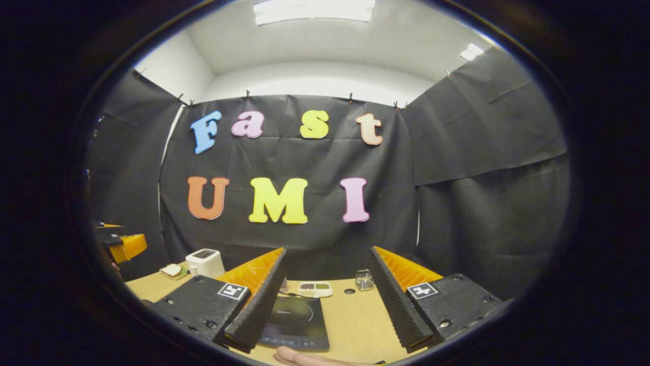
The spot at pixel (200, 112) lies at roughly 91.3 cm from the camera.
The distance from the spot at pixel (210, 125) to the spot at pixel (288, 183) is 82.9 cm.
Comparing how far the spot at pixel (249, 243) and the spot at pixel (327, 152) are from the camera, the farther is the spot at pixel (327, 152).
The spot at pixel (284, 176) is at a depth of 99.4 cm.
